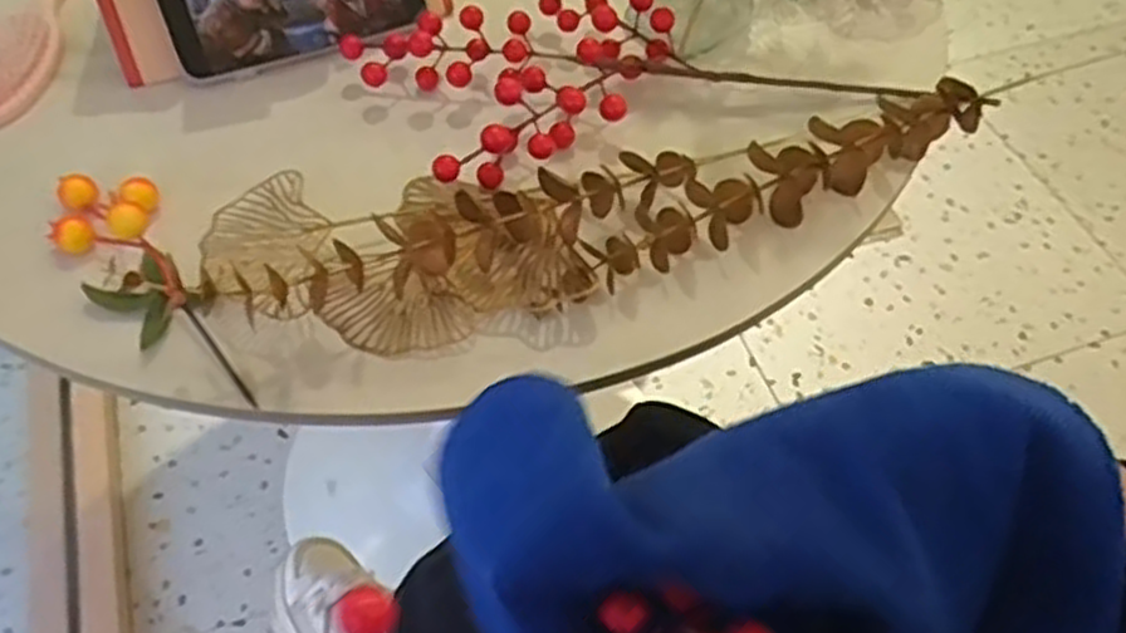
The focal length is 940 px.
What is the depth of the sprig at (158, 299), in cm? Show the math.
Edges: (144, 177), (253, 407)
Actual span ≈ 12.0 cm
Span in pixels = √((253 − 144)² + (407 − 177)²) = 255 px
Depth = focal length × actual span ÷ span in pixels = 940 × 12.0 ÷ 255 = 44.2 cm
